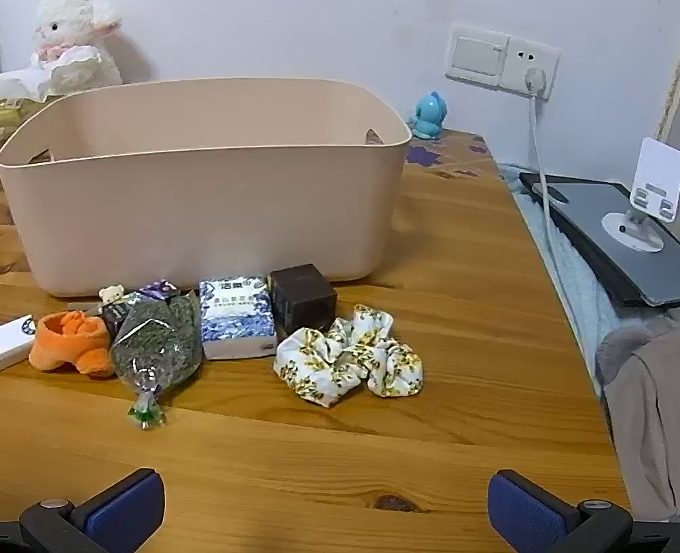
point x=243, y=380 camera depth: 30.1 centimetres
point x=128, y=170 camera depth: 28.6 centimetres
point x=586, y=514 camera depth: 8.2 centimetres
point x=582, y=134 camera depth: 76.8 centimetres
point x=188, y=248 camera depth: 33.2 centimetres
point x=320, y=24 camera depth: 70.9 centimetres
